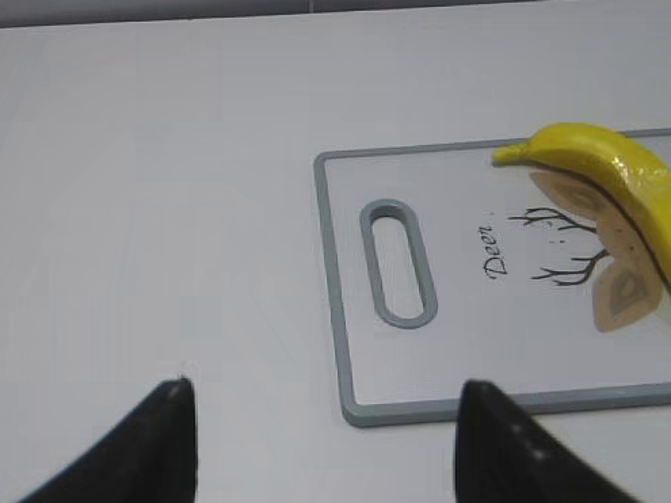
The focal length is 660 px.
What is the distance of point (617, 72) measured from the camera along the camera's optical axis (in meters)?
0.586

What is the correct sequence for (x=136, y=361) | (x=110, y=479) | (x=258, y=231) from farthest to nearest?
(x=258, y=231) > (x=136, y=361) > (x=110, y=479)

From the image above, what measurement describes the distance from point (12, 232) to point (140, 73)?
0.206m

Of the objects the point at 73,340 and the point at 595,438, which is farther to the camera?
the point at 73,340

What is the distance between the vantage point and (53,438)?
0.365 meters

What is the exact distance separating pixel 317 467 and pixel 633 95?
0.411 m

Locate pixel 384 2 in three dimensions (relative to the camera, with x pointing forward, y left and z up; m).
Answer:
(0.678, -0.049, 0.252)

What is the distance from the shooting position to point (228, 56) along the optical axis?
2.038 feet

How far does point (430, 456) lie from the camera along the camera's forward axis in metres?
0.358

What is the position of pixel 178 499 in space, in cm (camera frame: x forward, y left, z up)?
(10.6, 2.5, -4.0)

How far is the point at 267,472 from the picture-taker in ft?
1.155

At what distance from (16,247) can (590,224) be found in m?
0.397

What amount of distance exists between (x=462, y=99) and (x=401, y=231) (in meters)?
0.165

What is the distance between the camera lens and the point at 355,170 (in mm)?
503

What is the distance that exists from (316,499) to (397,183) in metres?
0.239

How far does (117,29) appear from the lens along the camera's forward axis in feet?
2.154

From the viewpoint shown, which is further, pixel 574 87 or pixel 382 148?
pixel 574 87

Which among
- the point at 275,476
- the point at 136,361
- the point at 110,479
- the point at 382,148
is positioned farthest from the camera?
the point at 382,148

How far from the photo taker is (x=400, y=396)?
0.376m

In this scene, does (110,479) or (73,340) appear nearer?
(110,479)

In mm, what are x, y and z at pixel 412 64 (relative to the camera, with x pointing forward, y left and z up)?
(603, -69, 168)

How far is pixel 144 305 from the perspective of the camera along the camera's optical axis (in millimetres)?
427

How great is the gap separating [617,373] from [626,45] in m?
0.358
